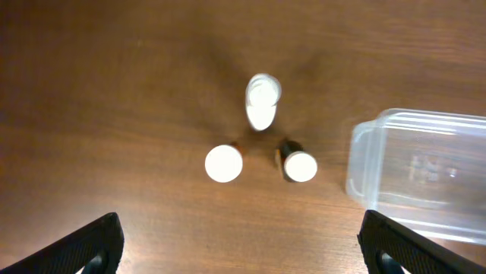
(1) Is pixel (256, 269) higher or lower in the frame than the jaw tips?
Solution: Lower.
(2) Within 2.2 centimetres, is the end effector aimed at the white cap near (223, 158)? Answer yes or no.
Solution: No.
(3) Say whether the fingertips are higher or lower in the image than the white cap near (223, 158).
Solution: Lower.
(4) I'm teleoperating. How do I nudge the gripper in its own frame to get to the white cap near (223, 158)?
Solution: 1.8 centimetres to the left, 4.9 centimetres down, 13.1 centimetres forward.
